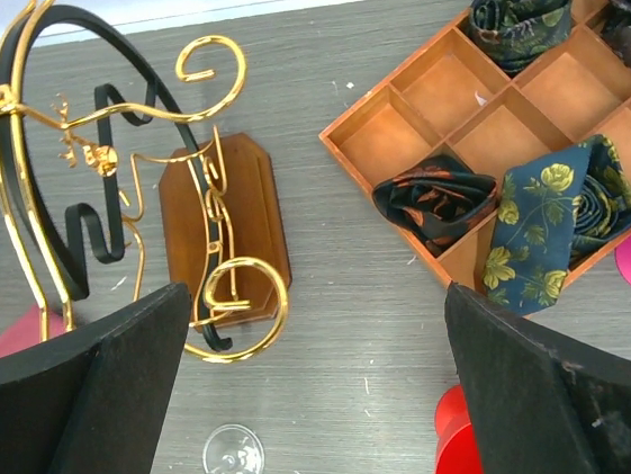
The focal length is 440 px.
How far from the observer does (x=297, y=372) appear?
0.464m

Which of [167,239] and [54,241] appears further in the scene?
[167,239]

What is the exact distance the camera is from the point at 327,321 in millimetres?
466

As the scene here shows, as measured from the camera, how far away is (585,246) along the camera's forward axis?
0.380 m

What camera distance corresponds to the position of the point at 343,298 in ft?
1.530

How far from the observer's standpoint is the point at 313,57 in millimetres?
520

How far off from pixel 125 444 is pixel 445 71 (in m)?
0.474

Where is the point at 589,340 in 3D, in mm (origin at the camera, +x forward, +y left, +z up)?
(410, -260, -98)

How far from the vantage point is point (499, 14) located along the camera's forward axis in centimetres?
41.5

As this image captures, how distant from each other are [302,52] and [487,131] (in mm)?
233

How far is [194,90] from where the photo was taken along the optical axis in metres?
0.547

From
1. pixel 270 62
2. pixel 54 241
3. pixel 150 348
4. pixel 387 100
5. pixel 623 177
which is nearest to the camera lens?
pixel 150 348

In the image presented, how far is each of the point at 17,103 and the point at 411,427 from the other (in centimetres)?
41.1

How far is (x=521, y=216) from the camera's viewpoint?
0.386 meters

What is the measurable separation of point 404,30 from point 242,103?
20.5cm

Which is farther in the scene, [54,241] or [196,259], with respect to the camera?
[196,259]

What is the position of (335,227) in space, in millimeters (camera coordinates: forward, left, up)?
(480, -22, 10)

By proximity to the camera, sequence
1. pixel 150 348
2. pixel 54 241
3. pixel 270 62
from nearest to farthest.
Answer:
pixel 150 348
pixel 54 241
pixel 270 62

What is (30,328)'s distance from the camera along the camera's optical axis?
19.98 inches

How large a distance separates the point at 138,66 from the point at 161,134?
148mm

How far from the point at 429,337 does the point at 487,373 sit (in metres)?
0.343

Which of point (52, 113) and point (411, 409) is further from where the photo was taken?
point (52, 113)

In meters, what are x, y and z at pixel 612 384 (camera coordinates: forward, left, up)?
(0.064, -0.044, -0.022)
